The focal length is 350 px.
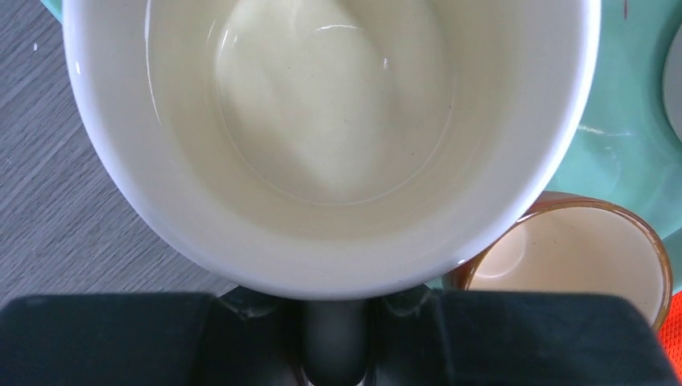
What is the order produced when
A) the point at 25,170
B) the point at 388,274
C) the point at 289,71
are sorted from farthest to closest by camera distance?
the point at 25,170 → the point at 289,71 → the point at 388,274

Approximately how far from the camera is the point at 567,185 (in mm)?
153

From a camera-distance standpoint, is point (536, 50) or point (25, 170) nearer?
point (536, 50)

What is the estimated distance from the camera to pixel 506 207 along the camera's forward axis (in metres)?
0.071

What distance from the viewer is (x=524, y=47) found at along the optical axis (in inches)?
3.19

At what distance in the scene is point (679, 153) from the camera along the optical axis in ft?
0.492

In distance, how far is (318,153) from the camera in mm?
127

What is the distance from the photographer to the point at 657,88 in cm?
14.3

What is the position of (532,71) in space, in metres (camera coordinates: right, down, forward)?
(0.044, -0.028, 0.079)

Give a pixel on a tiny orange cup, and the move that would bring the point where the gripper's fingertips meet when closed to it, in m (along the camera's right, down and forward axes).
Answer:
(574, 257), offset (0.086, 0.004, -0.027)

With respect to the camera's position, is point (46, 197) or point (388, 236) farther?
point (46, 197)

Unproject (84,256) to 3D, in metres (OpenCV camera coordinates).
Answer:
(-0.117, 0.028, 0.157)

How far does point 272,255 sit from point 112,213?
4.58 inches

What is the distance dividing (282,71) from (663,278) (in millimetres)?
136

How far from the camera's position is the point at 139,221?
0.507 feet

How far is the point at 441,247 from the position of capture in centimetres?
7.4

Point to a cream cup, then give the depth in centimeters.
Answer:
(330, 137), 12.7 centimeters

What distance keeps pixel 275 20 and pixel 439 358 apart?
11.7 cm

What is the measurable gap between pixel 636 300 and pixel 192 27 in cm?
15.7
